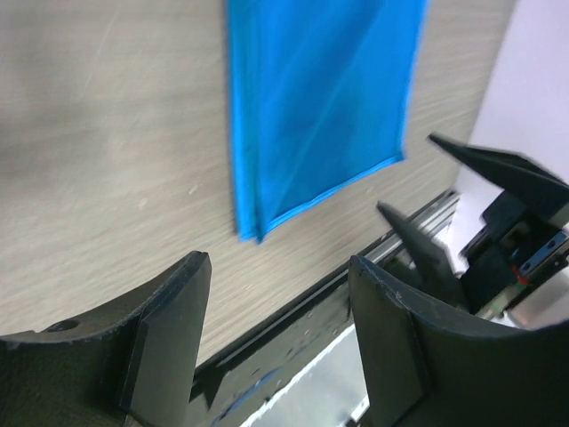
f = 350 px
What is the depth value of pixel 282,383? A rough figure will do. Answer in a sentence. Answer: I'd say 18 inches.
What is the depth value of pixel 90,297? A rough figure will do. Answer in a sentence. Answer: I'd say 8 inches.
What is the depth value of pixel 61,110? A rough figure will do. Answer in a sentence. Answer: I'd say 6 inches.
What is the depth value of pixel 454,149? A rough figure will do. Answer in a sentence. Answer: I'd say 10 inches.
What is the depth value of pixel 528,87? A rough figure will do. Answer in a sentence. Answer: I'd say 23 inches.
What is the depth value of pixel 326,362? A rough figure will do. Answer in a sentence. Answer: I'd say 22 inches.
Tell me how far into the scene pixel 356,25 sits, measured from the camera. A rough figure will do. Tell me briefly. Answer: 11 inches, roughly.
